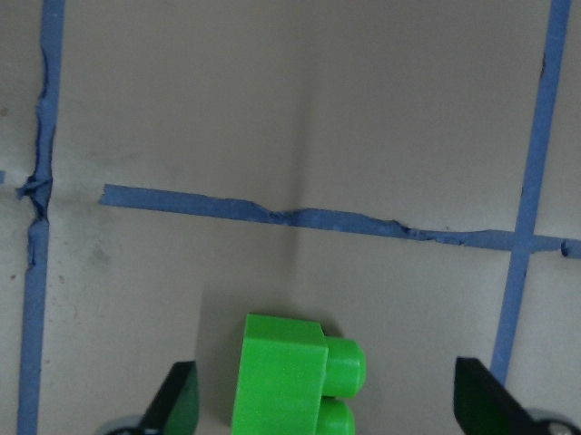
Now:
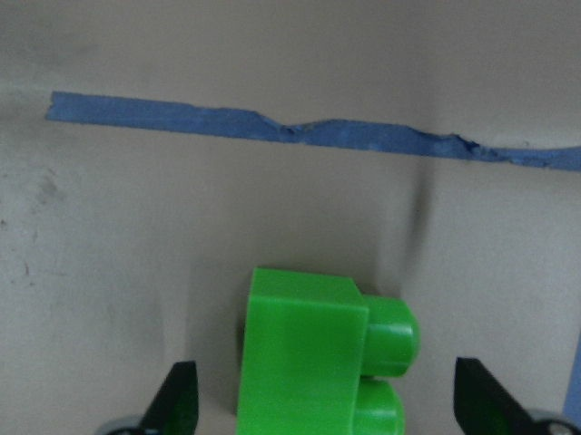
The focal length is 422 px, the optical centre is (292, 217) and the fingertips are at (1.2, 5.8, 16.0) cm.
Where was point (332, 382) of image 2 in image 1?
[301, 400]
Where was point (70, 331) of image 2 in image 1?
[105, 359]
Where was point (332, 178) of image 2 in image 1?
[306, 250]
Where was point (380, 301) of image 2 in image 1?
[338, 342]
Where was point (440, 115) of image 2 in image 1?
[384, 207]
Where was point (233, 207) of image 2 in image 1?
[233, 268]
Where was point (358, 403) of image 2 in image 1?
[320, 417]
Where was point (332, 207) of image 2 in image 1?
[306, 270]
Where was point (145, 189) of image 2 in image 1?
[169, 255]
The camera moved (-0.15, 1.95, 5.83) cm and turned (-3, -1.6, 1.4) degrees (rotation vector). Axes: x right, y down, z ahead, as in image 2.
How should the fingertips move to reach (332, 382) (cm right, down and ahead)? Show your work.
Match in image 1: (301, 400)
Lens distortion: small
With the camera's turn undone = (301, 400) rotated by (3, 1.6, -1.4) degrees = (317, 374)
Disparity in x = 317 - 332 = -15 px
Pixels from centre = 317 - 292 = 25 px
Depth = (focal length * move right - pixels from centre * move ahead) / disparity = (422 * (-0.15) - 25 * 5.83) / (-15) = (-63.3 - 145.75) / (-15) = -209.05 / (-15) = 13.9 cm
Right of the camera = (x - centre x) * depth / focal length = (332 - 292) * 13.9 / 422 = 1.3 cm
Down from the camera = (y - centre y) * depth / focal length = (382 - 217) * 13.9 / 422 = 5.4 cm
From the fingertips = (right, down, depth) - fingertips = (1.3, 5.4, 13.9) - (1.2, 5.8, 16.0) = (0.1, -0.4, -2.1) cm
Between the fingers? yes
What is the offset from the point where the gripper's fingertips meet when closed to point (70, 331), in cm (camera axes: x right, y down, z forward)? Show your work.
Match in image 1: (105, 359)
Lens distortion: small
With the camera's turn undone = (105, 359) rotated by (3, 1.6, -1.4) degrees = (125, 338)
Disparity in x = 125 - 70 = 55 px
Pixels from centre = 125 - 292 = -167 px
Depth = (focal length * move right - pixels from centre * move ahead) / disparity = (422 * (-0.15) - (-167) * 5.83) / 55 = (-63.3 - (-973.61)) / 55 = 910.31 / 55 = 16.6 cm
Right of the camera = (x - centre x) * depth / focal length = (70 - 292) * 16.6 / 422 = -8.7 cm
Down from the camera = (y - centre y) * depth / focal length = (331 - 217) * 16.6 / 422 = 4.5 cm
From the fingertips = (right, down, depth) - fingertips = (-8.7, 4.5, 16.6) - (1.2, 5.8, 16.0) = (-9.9, -1.3, 0.6) cm
Between the fingers? no
